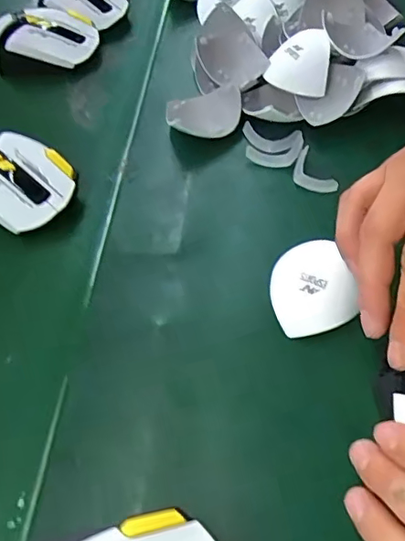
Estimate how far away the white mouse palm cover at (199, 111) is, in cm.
41.7
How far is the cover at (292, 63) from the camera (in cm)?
42.4
